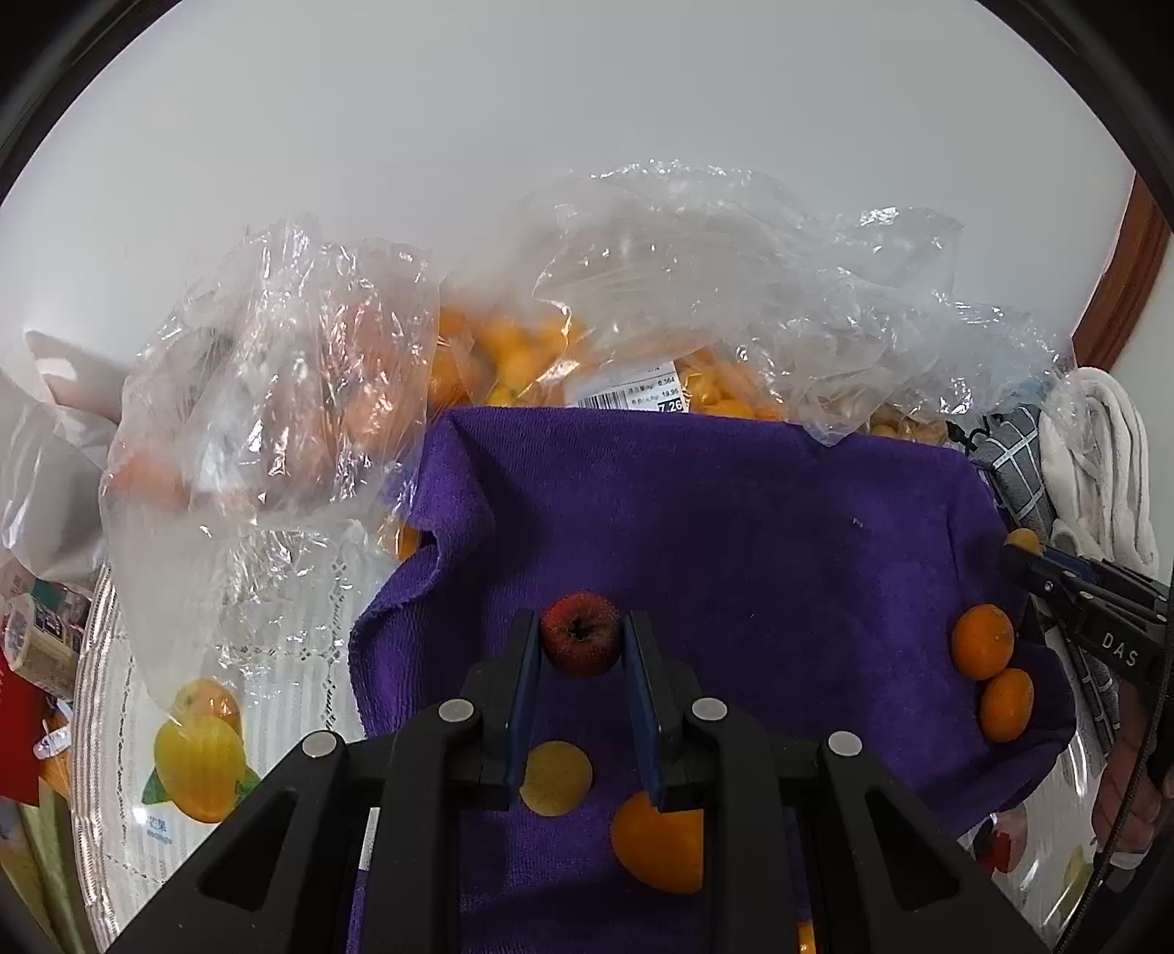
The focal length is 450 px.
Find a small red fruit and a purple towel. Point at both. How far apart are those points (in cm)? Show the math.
Small red fruit: at (580, 627), depth ≈ 11.2 cm
Purple towel: at (808, 574), depth ≈ 19.5 cm
Offset across the image ≈ 10.9 cm
Depth offset = 19.5 − 11.2 = 8.3 cm
Straight-line distance = √(offset across the image² + depth offset²) = √(10.9² + 8.3²) = 13.7 cm
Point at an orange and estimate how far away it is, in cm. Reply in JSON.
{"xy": [662, 849], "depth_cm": 10.3}
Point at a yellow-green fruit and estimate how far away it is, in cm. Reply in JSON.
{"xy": [560, 773], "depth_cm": 12.1}
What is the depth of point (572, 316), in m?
0.191
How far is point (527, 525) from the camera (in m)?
0.193
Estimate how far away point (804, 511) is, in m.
0.216
